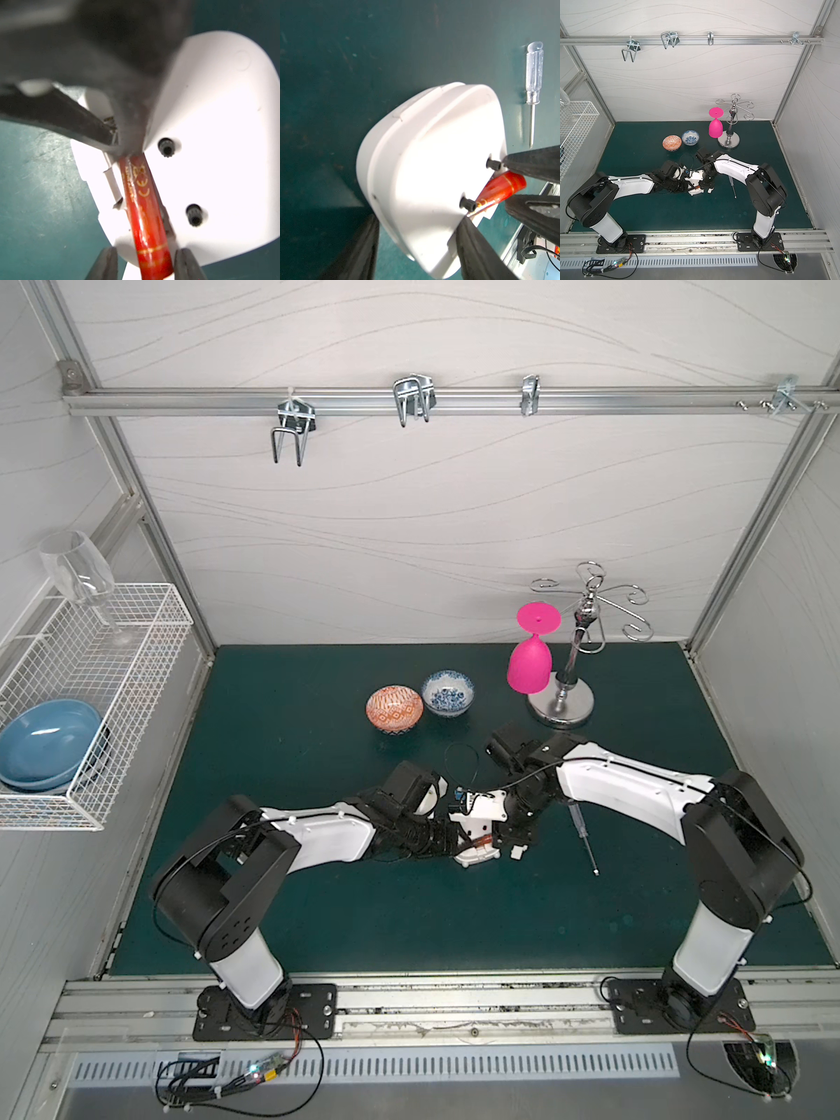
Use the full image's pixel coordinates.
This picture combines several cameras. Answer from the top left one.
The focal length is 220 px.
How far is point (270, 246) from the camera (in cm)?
14.0
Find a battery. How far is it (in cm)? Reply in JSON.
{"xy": [142, 210], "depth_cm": 8.7}
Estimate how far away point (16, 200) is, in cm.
14.8
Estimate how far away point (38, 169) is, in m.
0.14
